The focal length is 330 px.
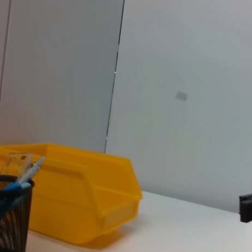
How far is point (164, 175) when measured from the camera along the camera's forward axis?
0.890 metres

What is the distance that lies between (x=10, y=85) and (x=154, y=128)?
1.392ft

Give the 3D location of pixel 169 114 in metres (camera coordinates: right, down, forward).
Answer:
(0.116, -0.030, 0.883)

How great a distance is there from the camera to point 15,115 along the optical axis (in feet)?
2.005

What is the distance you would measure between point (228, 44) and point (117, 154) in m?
0.410

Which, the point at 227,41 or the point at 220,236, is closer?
the point at 220,236

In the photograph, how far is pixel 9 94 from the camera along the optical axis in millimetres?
590

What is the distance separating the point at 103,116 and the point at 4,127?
0.357 m

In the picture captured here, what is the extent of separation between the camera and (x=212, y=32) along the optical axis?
0.841 metres

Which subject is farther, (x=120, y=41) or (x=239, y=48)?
(x=120, y=41)

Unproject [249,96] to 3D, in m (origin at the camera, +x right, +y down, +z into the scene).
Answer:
(0.303, -0.071, 0.813)

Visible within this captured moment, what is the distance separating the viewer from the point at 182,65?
86.9cm

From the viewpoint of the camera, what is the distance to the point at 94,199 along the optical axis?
1.513ft

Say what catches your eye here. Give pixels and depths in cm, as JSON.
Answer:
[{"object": "yellow bin", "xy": [76, 193], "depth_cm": 47.8}]

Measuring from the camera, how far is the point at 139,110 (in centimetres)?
91.2

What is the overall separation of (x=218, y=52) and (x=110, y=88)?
0.982ft

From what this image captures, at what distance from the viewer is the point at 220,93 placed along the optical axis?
2.743ft

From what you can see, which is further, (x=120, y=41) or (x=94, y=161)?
(x=120, y=41)
